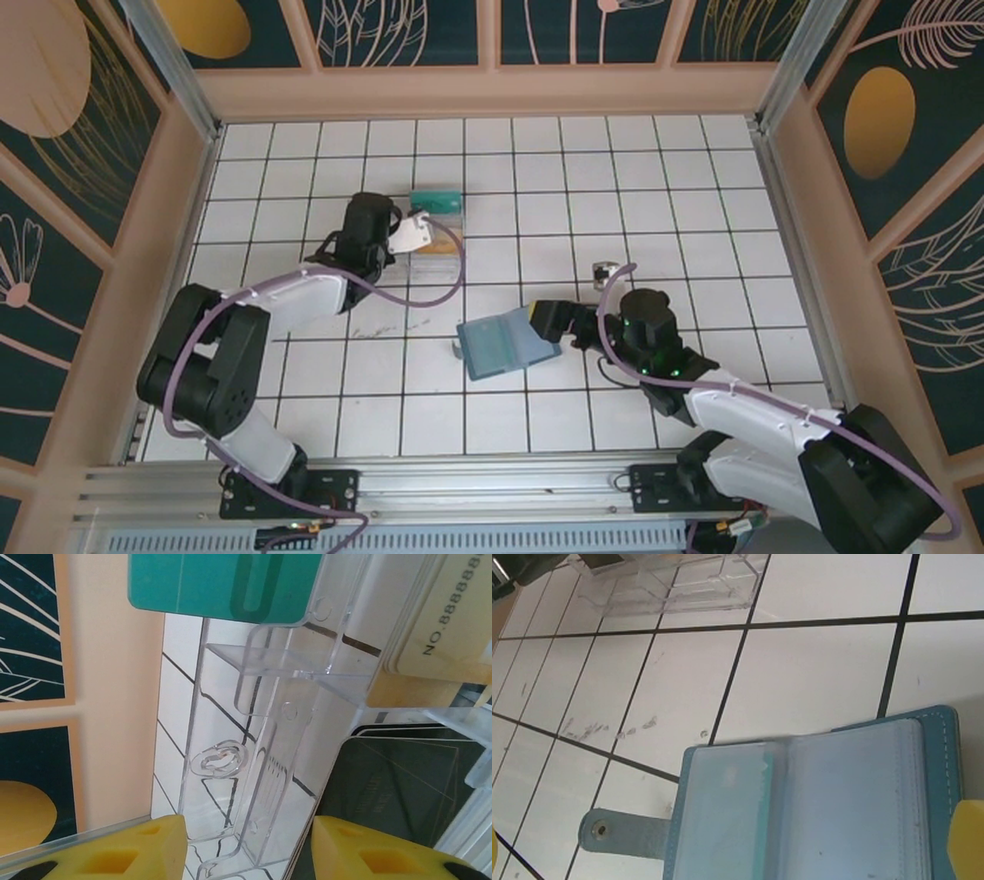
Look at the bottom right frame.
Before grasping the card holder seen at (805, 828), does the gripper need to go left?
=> No.
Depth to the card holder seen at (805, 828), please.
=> About 0.189 m.
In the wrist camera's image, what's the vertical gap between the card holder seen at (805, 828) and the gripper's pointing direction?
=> Down: 0.075 m.
